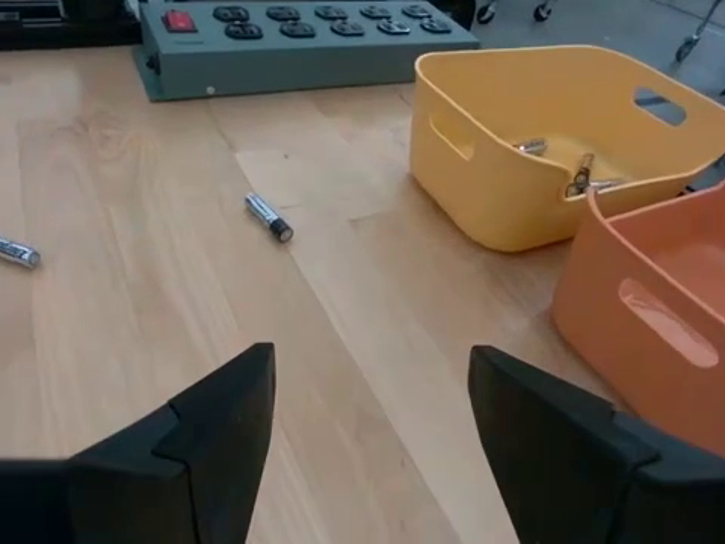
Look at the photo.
1. which direction does the orange bin near (680,310) need to go to line up with the gripper, right or left as seen in the picture? Return JSON.
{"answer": "left"}
2. In comparison to the orange bin near (680,310), how is the smooth yellow bin near (502,97) placed relative to the camera: closer or farther? Return JSON.
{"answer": "farther"}
3. Should the smooth yellow bin near (502,97) go left or right if it is to be horizontally centred in this photo? Return JSON.
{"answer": "left"}
